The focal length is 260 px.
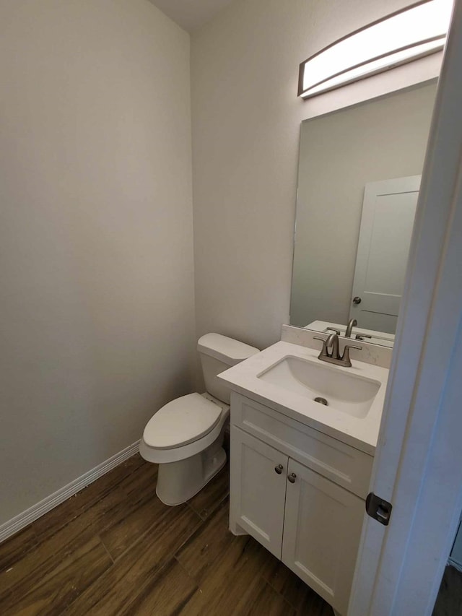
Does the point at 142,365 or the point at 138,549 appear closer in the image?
the point at 138,549

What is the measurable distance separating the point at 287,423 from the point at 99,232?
50.3 inches

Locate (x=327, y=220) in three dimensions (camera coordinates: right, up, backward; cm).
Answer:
(47, 43, -126)

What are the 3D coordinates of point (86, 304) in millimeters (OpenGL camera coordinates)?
(-762, 19, -1348)

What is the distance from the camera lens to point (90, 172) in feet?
4.17

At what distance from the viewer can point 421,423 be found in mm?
367

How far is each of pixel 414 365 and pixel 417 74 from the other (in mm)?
1184

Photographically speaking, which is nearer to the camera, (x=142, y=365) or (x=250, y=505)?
(x=250, y=505)

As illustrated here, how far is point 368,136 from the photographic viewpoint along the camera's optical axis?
1094mm

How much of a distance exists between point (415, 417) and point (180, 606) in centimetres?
128

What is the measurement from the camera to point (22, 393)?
47.3 inches

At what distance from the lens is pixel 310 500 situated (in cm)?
89

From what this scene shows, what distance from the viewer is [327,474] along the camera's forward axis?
32.6 inches

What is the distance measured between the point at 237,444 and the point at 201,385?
0.96 meters

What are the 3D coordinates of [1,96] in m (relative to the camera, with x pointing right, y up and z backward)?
(-0.89, 0.82, -0.99)

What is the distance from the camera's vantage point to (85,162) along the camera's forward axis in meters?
1.25

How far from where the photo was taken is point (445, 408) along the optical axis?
13.7 inches

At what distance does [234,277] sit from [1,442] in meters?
1.42

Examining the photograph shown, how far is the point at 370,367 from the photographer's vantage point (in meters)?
1.15

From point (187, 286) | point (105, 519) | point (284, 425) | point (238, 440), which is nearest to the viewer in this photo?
point (284, 425)

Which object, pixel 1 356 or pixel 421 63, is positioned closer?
pixel 421 63

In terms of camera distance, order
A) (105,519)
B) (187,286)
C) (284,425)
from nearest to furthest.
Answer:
(284,425), (105,519), (187,286)

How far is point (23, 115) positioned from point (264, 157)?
1.08 metres
